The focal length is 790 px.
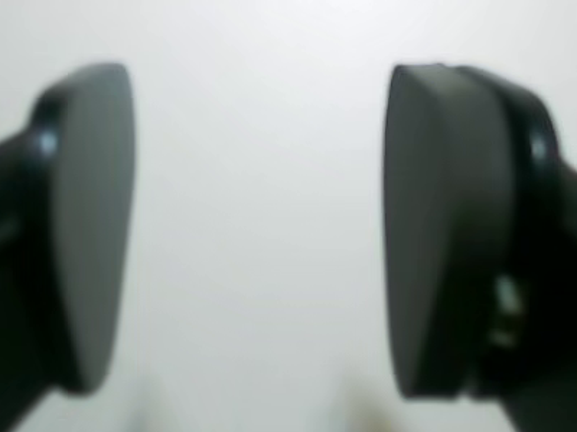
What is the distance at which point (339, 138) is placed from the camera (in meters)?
0.19

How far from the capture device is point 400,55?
19.1 cm

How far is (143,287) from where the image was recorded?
0.622 ft

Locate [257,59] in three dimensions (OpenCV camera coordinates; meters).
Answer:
(-0.008, -0.039, 0.194)

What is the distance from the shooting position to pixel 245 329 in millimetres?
185

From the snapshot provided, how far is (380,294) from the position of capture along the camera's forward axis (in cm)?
18.3

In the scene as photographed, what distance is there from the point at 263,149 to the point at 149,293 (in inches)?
1.74

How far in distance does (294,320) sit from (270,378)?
14mm

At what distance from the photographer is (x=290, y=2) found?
0.20m

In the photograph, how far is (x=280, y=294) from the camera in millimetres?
185

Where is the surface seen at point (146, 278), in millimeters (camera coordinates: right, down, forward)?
(-34, 15, 190)

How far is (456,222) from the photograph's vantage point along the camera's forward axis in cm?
8.5

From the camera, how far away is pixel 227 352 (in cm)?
18.5

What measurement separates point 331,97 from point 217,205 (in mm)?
38

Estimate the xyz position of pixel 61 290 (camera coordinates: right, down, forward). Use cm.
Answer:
(-2.6, 0.8, 8.8)
